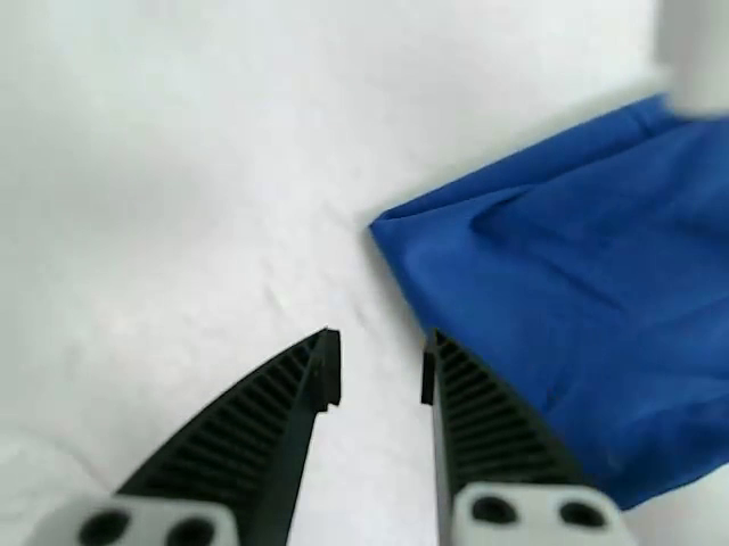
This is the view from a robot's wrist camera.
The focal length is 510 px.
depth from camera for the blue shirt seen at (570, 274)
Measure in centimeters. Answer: 21
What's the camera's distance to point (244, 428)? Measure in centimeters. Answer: 10
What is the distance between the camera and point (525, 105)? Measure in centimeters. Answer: 20
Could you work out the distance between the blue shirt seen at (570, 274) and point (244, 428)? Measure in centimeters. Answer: 16
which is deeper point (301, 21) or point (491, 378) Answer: point (301, 21)
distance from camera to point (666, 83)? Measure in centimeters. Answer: 20
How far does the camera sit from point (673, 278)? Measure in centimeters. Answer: 21
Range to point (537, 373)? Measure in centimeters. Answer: 22
